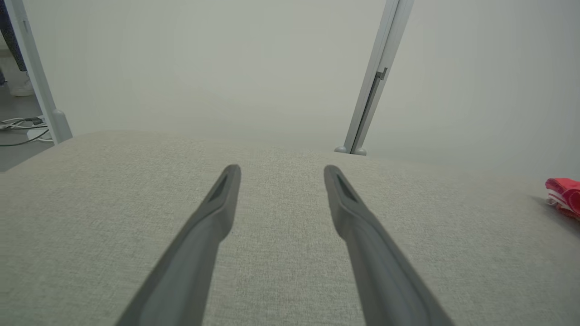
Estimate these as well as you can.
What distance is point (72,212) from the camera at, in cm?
About 23.4 cm
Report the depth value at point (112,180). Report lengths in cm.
About 28.7 cm
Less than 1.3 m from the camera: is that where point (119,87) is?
Yes
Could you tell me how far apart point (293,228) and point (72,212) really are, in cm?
About 24.6 cm
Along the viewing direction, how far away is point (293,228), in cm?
About 25.4 cm
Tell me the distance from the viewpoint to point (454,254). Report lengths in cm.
About 24.8 cm
